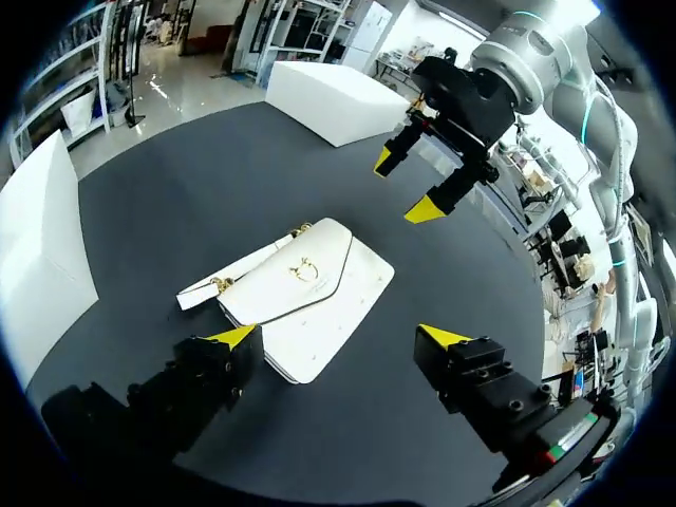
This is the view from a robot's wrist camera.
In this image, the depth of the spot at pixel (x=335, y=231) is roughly 320 millimetres.
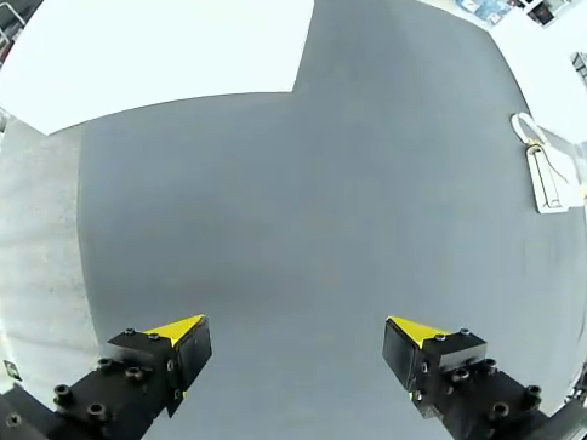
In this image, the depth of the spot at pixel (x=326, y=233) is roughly 279 millimetres.
